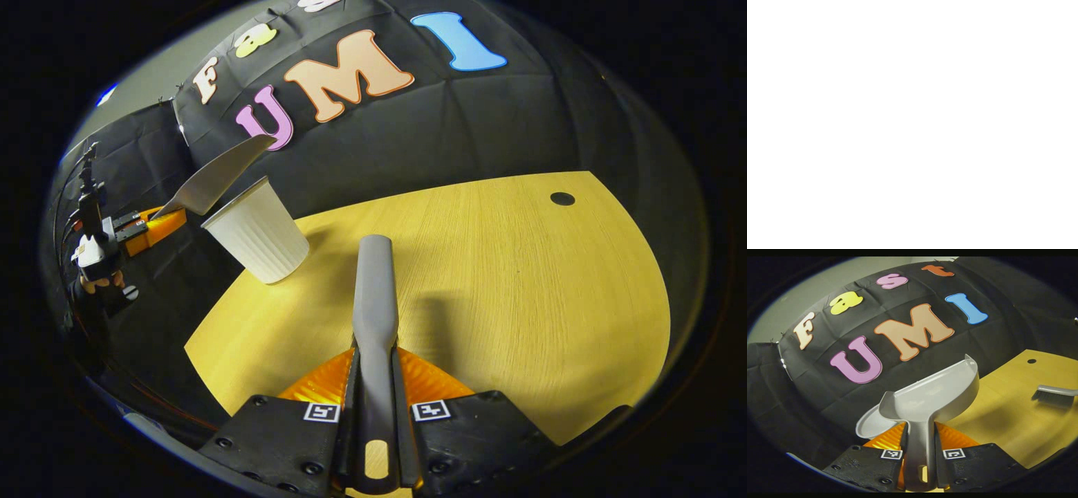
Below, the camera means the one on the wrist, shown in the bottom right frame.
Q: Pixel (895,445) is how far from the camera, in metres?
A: 0.084
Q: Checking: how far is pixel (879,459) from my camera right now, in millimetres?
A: 59
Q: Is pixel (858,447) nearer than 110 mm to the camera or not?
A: Yes
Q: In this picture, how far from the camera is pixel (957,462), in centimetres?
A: 5.2
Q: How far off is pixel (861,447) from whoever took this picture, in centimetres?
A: 7.0
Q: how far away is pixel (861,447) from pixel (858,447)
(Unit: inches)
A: 0.1
